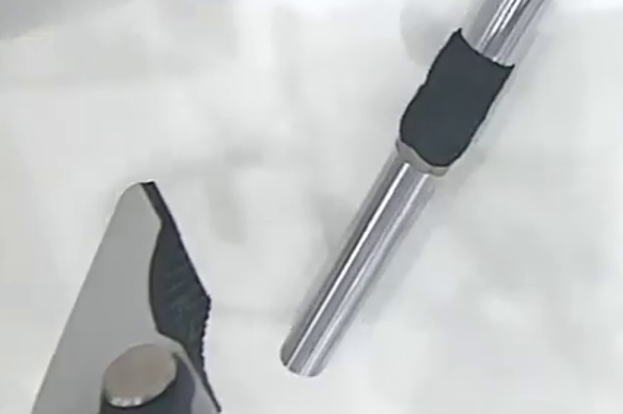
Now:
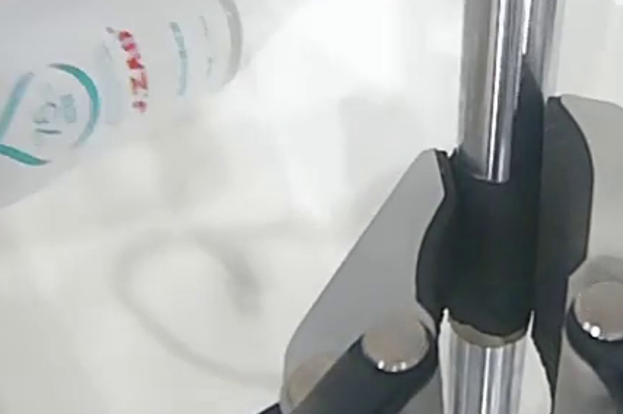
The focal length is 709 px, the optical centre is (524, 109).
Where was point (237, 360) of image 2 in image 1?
[205, 228]
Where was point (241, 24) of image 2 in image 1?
out of view
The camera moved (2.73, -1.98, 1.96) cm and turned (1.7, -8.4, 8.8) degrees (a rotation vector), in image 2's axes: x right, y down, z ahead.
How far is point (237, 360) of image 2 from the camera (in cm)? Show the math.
In image 1: (205, 228)
Lens distortion: small
Without the rotation = (205, 228) rotated by (-1.7, 8.4, -8.8) degrees = (343, 281)
Shift in x = 343 - 237 = 106 px
Pixels from centre = 343 - 524 = -181 px
Depth = (focal length × move right - pixels from centre × move ahead) / shift = (709 × 2.73 - (-181) × 1.96) / 106 = (1935.57 - (-354.76)) / 106 = 2290.33 / 106 = 21.6 cm
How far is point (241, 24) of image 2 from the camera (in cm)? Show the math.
In image 1: out of view, so can't triangulate
Depth ≈ 17.4 cm
